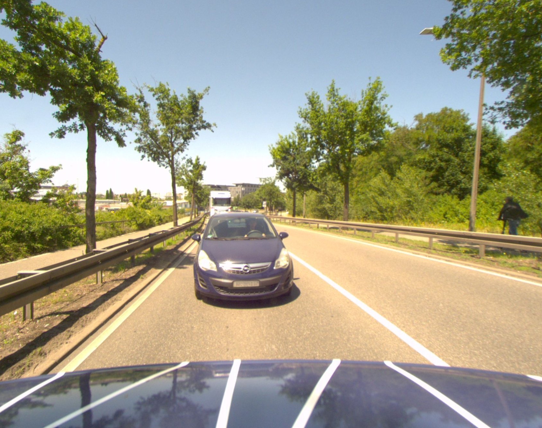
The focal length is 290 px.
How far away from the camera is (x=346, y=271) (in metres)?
7.82

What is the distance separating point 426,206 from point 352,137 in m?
9.62

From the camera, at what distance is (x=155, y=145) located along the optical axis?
52.5ft

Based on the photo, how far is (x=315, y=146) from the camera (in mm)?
20182

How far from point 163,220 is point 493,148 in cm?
3320

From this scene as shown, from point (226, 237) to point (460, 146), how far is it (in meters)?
30.9

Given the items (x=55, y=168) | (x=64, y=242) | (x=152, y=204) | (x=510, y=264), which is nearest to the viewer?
(x=510, y=264)

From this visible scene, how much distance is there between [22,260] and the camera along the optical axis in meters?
7.89

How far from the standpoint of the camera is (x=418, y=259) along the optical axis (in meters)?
9.61

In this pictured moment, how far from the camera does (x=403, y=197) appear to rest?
24.0 m

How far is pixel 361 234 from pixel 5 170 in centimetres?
1748

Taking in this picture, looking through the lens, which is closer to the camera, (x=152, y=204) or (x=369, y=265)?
(x=369, y=265)

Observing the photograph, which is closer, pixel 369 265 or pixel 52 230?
pixel 369 265

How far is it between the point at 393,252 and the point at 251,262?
311 inches

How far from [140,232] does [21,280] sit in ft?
45.5

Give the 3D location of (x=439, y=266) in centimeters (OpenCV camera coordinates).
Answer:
(447, 142, 851)

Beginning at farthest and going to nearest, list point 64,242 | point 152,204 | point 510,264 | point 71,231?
1. point 152,204
2. point 71,231
3. point 64,242
4. point 510,264

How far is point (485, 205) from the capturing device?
23338mm

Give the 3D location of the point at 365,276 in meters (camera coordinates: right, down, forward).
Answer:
(2.22, 1.51, 7.47)

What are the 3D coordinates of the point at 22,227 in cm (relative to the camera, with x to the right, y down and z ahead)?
(-839, 45, 896)

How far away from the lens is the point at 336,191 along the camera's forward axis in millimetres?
36104

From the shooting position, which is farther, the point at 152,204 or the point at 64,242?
the point at 152,204

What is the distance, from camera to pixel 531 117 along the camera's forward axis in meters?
8.01
